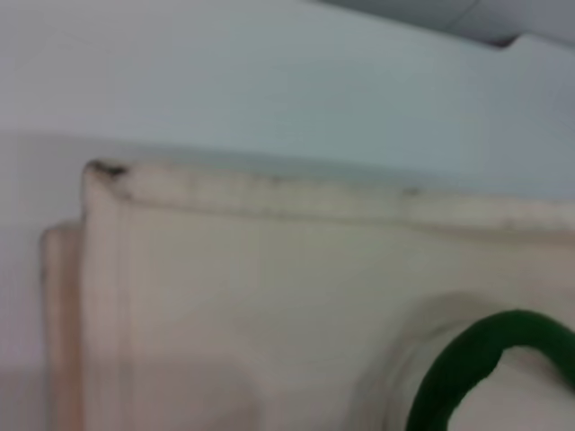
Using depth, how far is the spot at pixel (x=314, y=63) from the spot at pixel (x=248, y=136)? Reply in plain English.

distance from the spot at pixel (x=314, y=63) to the spot at pixel (x=248, y=136) is roughly 2.9 inches

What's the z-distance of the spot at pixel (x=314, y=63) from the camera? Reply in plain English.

The estimated depth of the spot at pixel (x=314, y=63) from the camera is 12.0 inches.

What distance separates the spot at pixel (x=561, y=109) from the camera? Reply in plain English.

Relative to the camera, the spot at pixel (x=561, y=109) sits at a depth of 17.3 inches.

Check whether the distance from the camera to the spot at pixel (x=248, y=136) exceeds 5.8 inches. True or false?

True.

